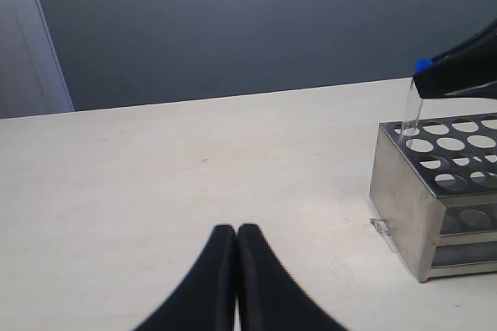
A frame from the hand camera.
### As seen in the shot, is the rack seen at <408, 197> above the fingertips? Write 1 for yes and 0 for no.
1

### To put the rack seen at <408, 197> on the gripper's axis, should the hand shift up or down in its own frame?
down

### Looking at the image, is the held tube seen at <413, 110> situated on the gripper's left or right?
right

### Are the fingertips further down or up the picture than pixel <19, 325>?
up

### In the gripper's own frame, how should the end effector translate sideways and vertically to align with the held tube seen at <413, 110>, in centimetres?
15.6 centimeters right and 2.4 centimeters down

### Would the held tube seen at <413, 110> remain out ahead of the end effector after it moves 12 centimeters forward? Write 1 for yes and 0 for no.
1

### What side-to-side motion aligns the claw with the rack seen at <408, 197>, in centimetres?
14.6 centimeters right

